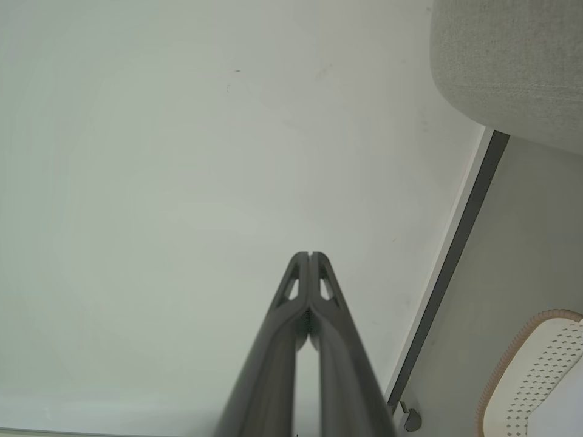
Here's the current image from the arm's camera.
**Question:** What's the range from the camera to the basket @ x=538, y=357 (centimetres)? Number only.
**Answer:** 36.3

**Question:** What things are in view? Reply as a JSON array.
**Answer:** ["gripper", "white surface", "grey fabric object", "white perforated object with tan rim", "caster wheel"]

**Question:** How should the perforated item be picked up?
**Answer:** Grip it gently by its rim

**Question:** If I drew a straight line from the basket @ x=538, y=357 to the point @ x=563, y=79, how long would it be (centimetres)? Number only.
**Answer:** 37.4

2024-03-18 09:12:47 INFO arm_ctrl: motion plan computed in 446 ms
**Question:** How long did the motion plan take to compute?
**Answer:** 446 ms

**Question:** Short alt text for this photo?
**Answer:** Gripper over a plain white surface

